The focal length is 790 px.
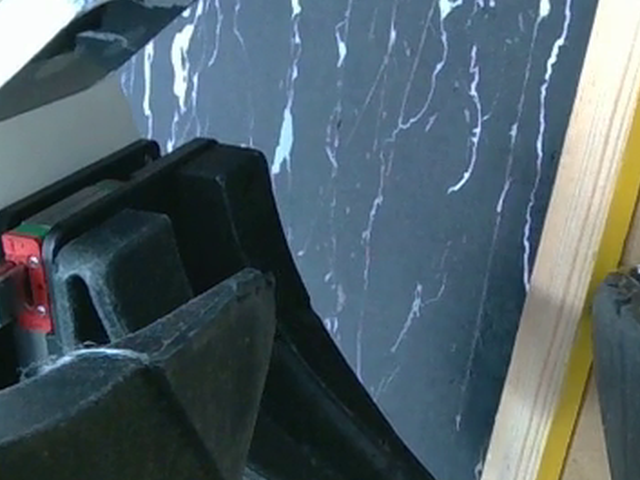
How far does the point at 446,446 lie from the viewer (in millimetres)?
219

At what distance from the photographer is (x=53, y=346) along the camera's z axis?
6.21 inches

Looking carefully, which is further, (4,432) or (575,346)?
(575,346)

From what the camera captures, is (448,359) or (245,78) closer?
(448,359)

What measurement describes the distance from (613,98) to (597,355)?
0.155 ft

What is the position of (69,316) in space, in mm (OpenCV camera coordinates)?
(-43, 13, 151)

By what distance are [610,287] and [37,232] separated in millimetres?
103

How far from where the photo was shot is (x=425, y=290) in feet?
0.74

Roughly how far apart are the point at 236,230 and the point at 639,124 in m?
0.09

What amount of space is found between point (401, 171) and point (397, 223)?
0.02 m

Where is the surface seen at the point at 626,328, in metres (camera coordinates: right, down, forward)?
(0.046, 0.014, 0.113)

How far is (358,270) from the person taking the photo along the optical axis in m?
0.26

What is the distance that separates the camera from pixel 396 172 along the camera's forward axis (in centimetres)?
23.5

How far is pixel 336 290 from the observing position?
27.2 centimetres

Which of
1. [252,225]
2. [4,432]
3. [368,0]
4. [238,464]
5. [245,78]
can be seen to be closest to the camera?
[4,432]

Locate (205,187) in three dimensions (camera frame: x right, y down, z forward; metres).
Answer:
(-0.024, -0.012, 0.180)

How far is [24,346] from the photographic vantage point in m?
0.16

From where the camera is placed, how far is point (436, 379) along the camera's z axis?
0.22 m

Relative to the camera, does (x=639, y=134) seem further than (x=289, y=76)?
No

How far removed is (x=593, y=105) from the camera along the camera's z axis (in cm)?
13.9

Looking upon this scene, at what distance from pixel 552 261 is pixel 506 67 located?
0.06 meters

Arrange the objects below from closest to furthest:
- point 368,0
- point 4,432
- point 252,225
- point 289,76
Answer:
point 4,432 → point 252,225 → point 368,0 → point 289,76

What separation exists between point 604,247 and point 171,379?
0.08 m
